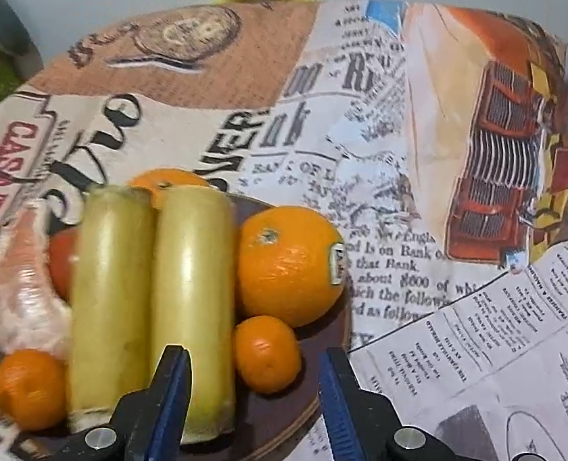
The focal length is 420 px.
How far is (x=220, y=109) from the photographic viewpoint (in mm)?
381

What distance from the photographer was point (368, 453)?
0.240 feet

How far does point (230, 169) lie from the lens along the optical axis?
314mm

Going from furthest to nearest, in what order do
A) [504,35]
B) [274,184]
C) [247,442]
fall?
[504,35] → [274,184] → [247,442]

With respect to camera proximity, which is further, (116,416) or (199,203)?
(199,203)

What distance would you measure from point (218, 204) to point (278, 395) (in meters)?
0.09

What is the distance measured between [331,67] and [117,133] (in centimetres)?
20.8

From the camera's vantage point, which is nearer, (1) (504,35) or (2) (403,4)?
(1) (504,35)

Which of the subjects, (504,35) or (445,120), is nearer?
(445,120)

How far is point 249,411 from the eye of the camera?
17.0cm

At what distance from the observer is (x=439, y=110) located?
0.30m

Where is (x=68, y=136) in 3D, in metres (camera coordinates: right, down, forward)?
(-0.215, -0.098, 0.376)

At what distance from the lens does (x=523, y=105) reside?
317 mm

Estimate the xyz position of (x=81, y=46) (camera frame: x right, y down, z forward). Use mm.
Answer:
(-254, -241, 456)

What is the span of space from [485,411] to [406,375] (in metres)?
0.04

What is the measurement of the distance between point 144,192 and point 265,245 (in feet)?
0.20

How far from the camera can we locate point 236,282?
19.0cm

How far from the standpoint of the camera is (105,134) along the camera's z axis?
35.7cm

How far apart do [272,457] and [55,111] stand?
42.0cm

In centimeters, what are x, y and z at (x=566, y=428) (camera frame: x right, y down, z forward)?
(13.6, 8.9, 14.7)

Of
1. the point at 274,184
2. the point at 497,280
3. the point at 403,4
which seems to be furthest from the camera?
the point at 403,4

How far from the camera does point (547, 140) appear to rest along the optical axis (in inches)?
11.48

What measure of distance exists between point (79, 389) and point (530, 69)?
0.46 metres
